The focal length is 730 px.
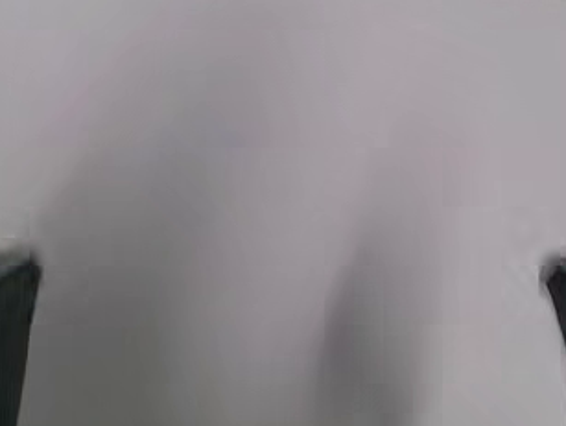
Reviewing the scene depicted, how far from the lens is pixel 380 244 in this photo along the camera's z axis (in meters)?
0.168

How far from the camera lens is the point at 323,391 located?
148mm

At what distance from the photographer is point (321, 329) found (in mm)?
156

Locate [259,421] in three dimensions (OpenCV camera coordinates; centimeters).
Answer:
(-0.5, 4.1, 14.3)

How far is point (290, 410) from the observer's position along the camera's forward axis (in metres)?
0.145

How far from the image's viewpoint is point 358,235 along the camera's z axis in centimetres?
16.9

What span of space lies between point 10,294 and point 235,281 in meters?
0.080

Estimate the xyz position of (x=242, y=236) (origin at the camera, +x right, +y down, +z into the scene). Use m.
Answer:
(-0.009, 0.006, 0.167)

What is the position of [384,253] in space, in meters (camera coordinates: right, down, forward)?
(0.022, 0.009, 0.166)

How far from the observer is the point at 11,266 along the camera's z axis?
0.280ft

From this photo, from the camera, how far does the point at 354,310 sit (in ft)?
0.522

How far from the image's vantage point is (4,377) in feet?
0.269

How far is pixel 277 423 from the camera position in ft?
0.469
